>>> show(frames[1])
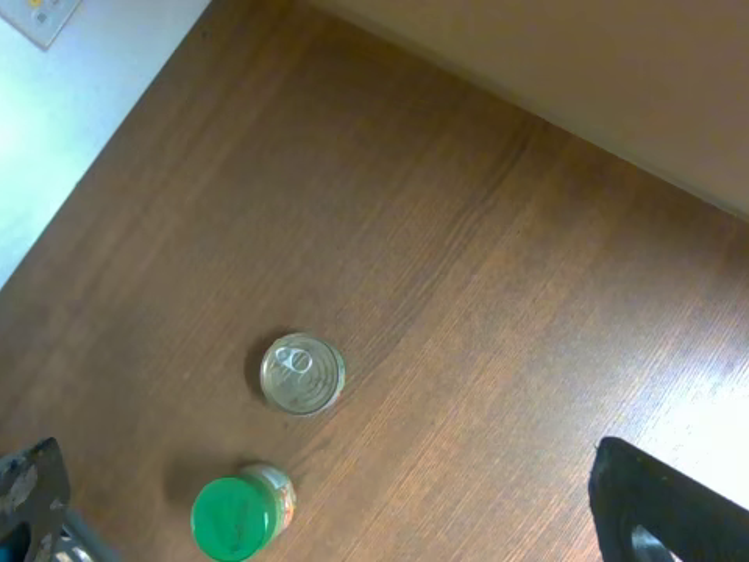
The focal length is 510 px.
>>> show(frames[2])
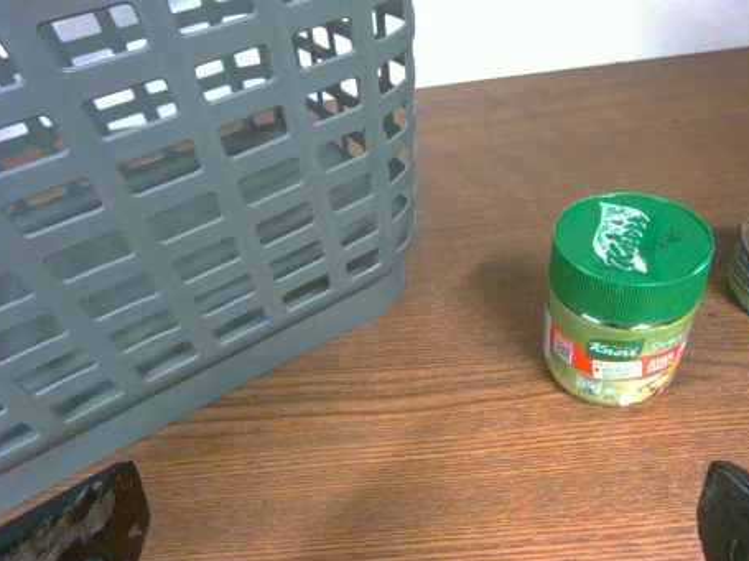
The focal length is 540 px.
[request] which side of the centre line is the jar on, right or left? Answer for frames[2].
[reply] right
